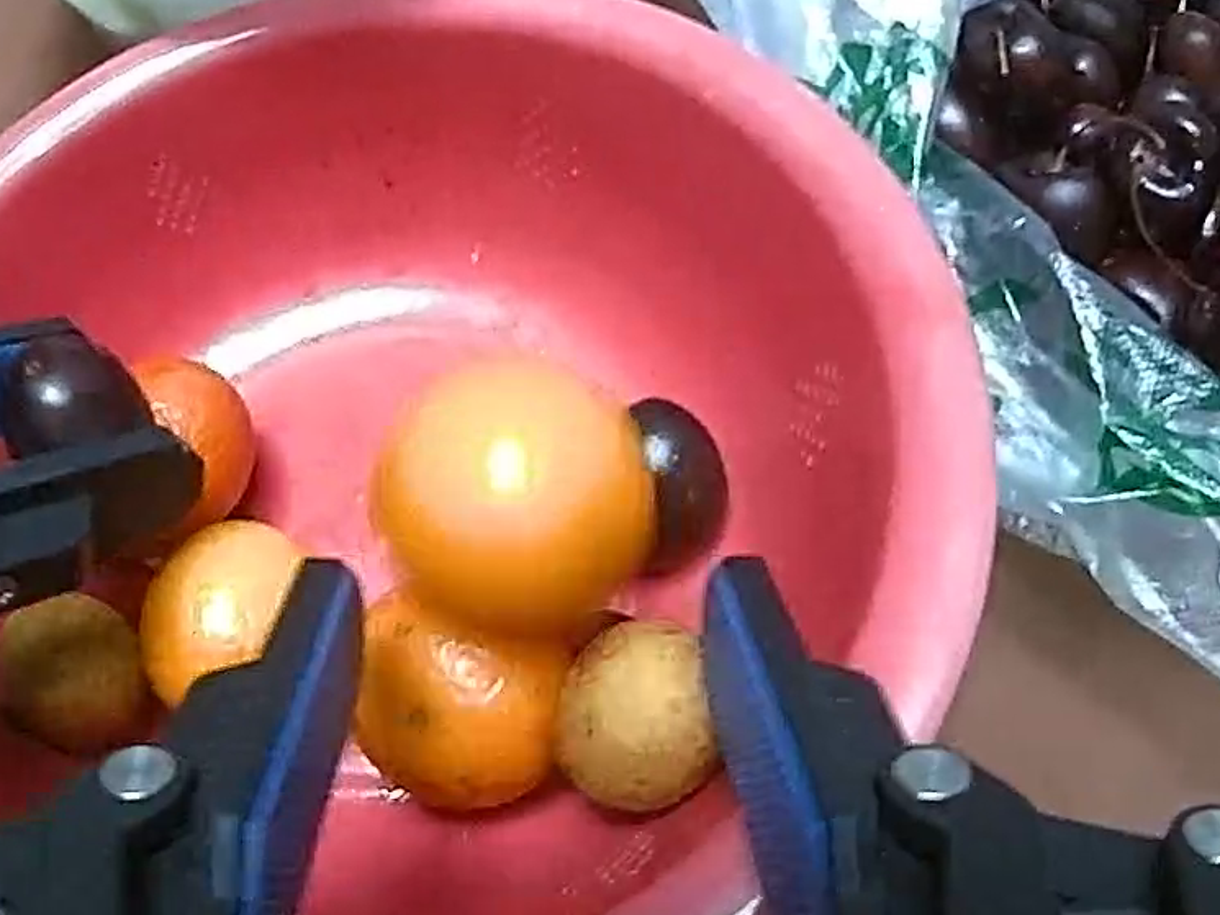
Query: What's the depth of the dark plum located at (683, 462) in this frame (millimeters)? Number only.
Result: 153
Query: Before the grasp: does the orange located at (510, 498) fit within a 81 millimeters grip aperture?
Result: Yes.
Query: How far is the red bowl from me, looking through this camera (millimeters)? Number only.
Result: 198
